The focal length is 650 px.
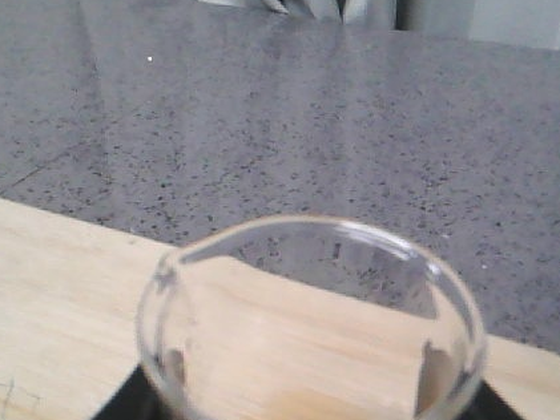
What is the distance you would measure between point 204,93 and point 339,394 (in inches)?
10.61

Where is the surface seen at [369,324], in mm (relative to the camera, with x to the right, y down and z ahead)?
(16, 21, 117)

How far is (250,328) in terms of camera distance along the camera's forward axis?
115 mm

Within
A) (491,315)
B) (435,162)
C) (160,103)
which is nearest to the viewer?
(491,315)

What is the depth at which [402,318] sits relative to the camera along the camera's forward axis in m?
0.111

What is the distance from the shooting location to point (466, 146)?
0.316m

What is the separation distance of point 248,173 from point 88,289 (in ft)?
0.375

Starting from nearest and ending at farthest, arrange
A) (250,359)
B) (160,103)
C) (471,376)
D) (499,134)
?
1. (471,376)
2. (250,359)
3. (499,134)
4. (160,103)

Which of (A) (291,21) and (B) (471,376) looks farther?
(A) (291,21)

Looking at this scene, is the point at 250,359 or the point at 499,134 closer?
the point at 250,359

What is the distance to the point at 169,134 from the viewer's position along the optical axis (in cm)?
32.5

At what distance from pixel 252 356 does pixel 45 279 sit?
0.101m

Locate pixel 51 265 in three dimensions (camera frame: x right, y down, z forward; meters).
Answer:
(-0.070, 0.017, 0.202)

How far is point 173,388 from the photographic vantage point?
0.277ft

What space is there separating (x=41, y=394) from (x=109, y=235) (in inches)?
2.67

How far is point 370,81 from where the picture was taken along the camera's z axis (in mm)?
392

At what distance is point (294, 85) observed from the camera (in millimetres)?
384

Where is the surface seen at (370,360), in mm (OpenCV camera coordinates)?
(17, 29, 124)

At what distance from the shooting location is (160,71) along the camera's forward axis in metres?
0.400

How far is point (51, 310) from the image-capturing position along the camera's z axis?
0.606 ft

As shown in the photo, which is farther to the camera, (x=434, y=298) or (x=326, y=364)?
(x=326, y=364)

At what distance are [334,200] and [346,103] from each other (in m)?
0.108

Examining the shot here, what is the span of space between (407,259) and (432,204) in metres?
0.171
